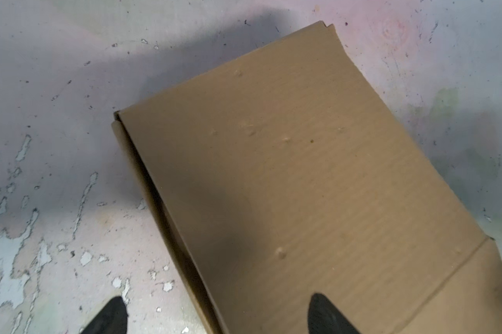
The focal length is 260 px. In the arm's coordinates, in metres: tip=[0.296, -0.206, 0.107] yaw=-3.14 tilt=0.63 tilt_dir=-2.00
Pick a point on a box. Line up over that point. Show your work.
Box: at (299, 201)
Where the gripper would land: (197, 283)
Error right in the image ≈ 0.054 m
Error up in the image ≈ 0.033 m
Image right, in the arm's axes = (cos(yaw), sin(yaw)) = (cos(-3.14), sin(-3.14)) = (-1.000, -0.002)
Image up, in the arm's axes = (-sin(yaw), cos(yaw)) = (0.002, -1.000)
Move = error right × image right + error up × image up = 0.054 × (-1.000, -0.002) + 0.033 × (0.002, -1.000) = (-0.054, -0.033) m
Goal = tip + move = (0.296, -0.206) + (-0.054, -0.033) = (0.242, -0.239) m
Distance to move = √((-0.054)² + (-0.033)²) = 0.063 m
Lined up to begin with (within 0.02 m)? 0.063 ≥ 0.02, so no
